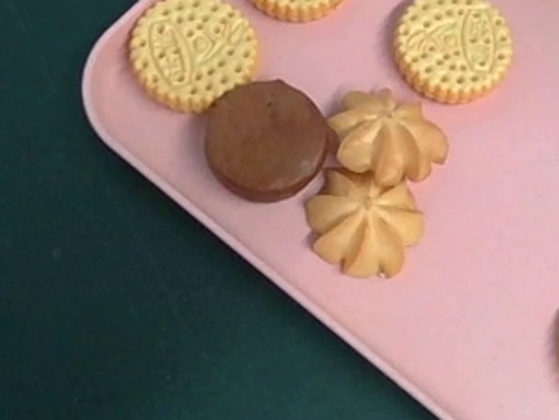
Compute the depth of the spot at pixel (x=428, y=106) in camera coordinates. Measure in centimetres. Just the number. 31.2
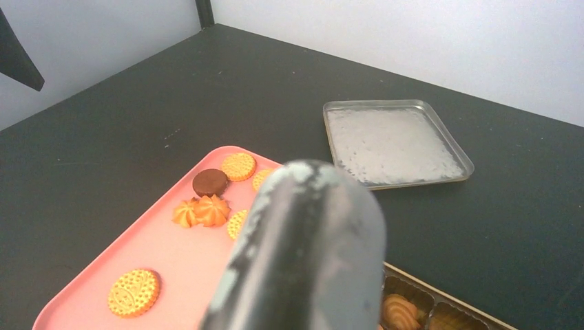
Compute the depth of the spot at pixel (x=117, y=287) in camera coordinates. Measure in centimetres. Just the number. 30.2
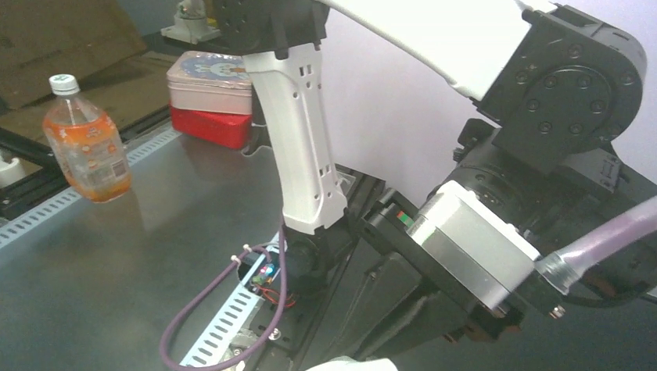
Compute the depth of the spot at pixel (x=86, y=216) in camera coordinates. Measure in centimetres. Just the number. 54.5
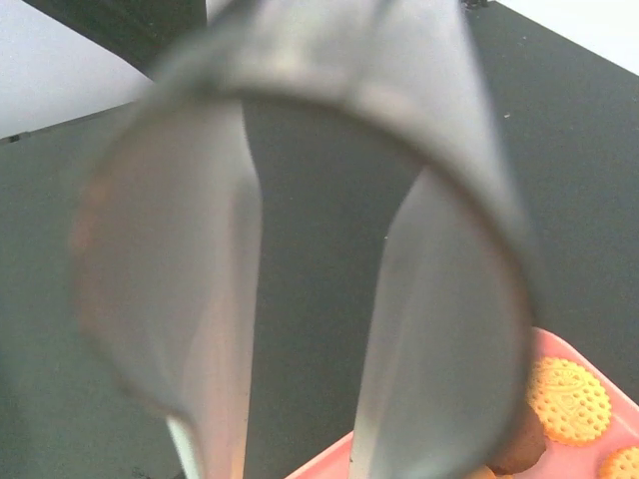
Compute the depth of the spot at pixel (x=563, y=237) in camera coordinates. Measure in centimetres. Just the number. 34.8
